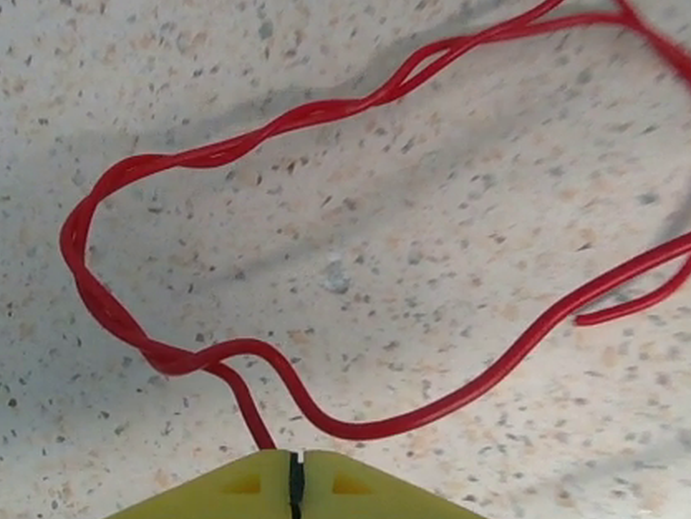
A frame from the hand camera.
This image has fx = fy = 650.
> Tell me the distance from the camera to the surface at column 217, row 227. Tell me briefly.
6.8 in or so.
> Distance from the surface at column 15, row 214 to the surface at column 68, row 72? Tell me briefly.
Just about 1.7 in.
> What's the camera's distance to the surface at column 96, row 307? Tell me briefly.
6.8 in or so.
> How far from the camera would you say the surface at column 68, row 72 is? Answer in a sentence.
The camera is 7.0 in from the surface at column 68, row 72.
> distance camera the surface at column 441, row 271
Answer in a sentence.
I'd say 6.7 in.
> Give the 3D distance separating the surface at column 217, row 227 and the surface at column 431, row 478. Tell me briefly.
3.4 in or so.
